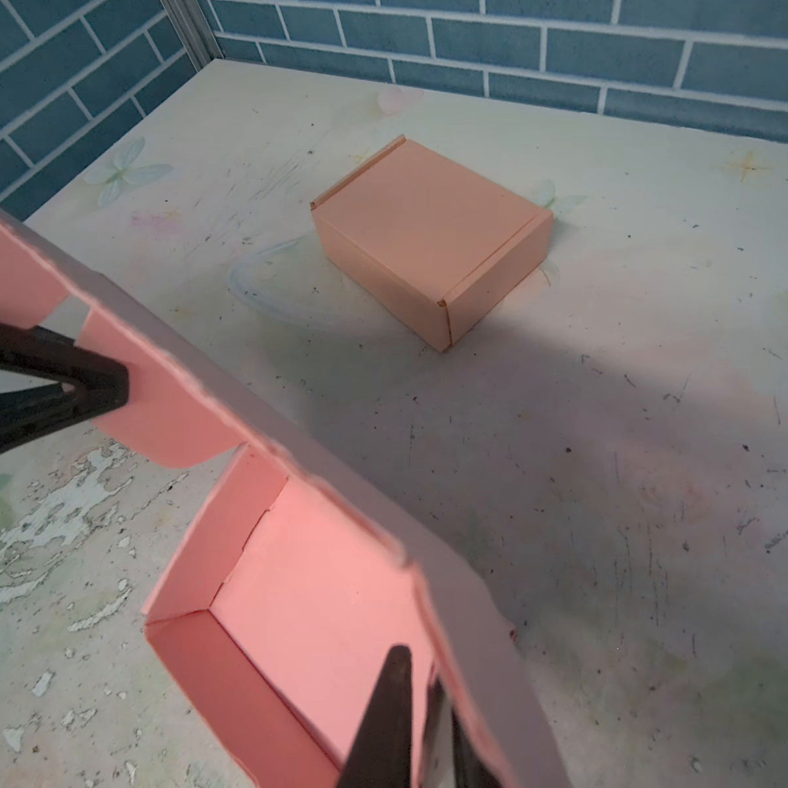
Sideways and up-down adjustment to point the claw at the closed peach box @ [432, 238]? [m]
right by 0.010, then up by 0.049
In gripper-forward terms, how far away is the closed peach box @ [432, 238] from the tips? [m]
0.265
